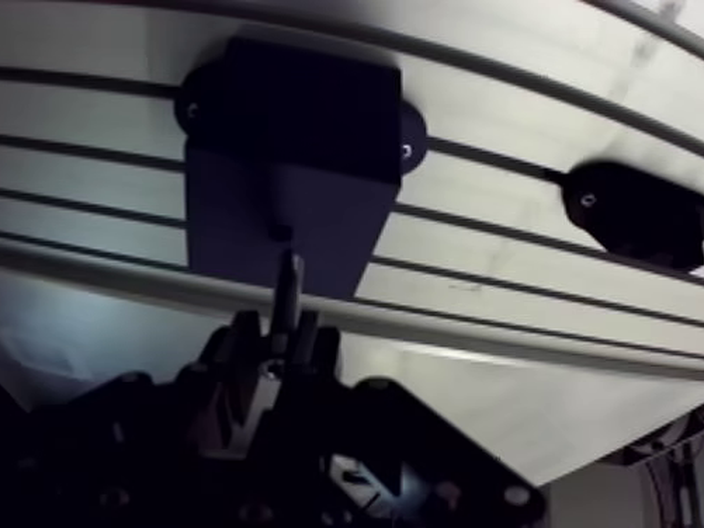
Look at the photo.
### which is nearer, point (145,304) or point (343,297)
Point (343,297)

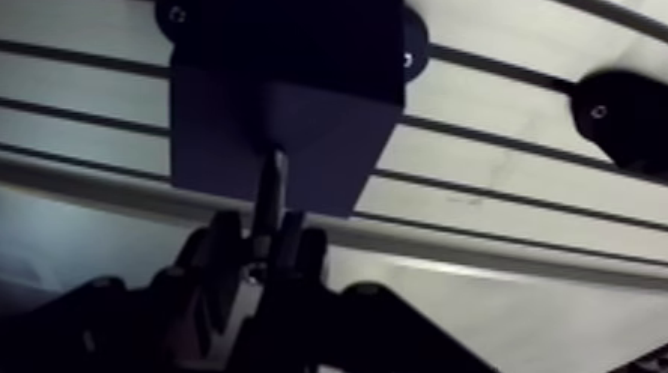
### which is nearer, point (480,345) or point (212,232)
Point (212,232)

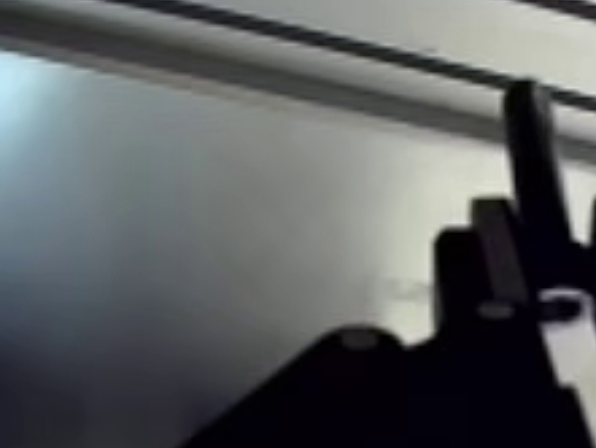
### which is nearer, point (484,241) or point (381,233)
Point (484,241)

